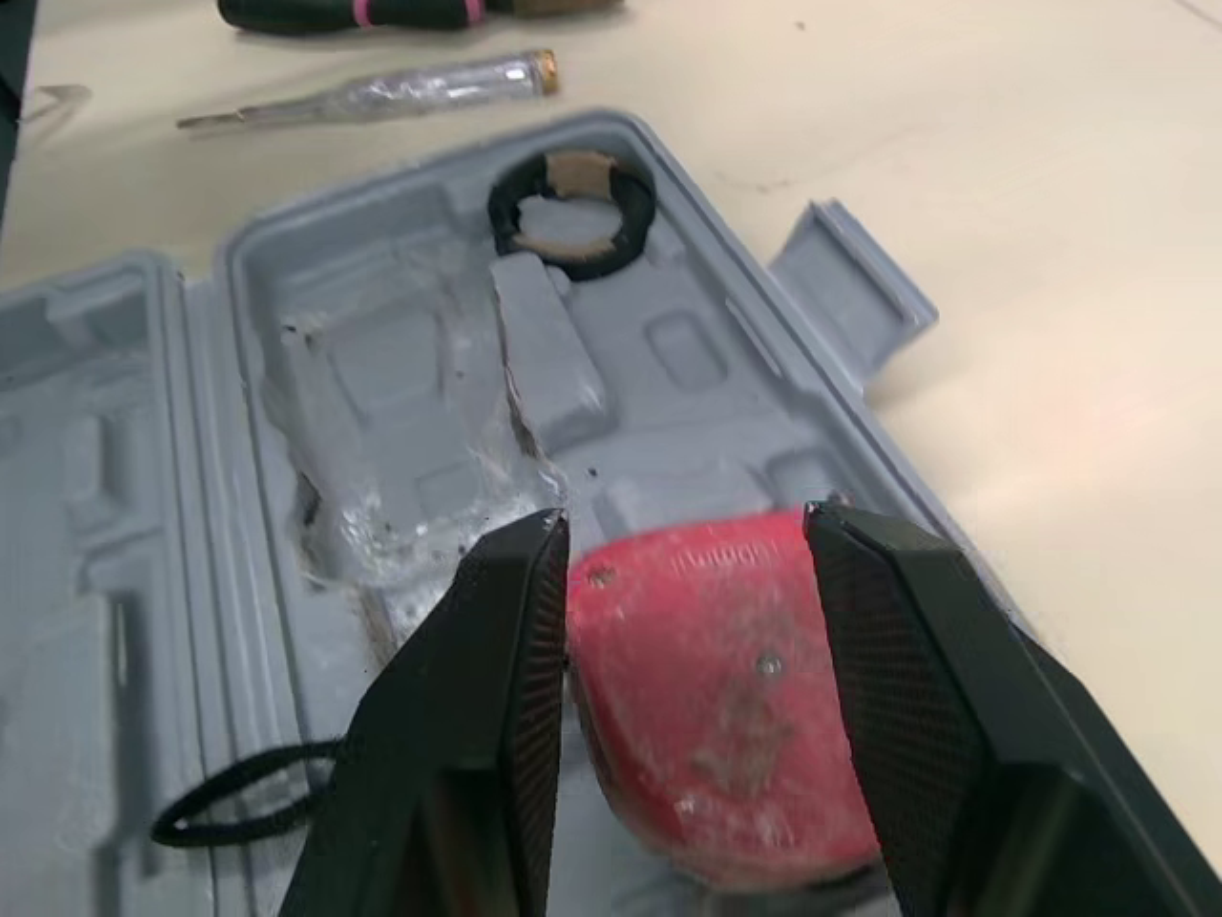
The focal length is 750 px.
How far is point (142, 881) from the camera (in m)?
0.12
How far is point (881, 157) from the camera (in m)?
0.23
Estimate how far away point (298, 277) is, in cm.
21.0
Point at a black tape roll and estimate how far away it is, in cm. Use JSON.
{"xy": [566, 172], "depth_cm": 21.4}
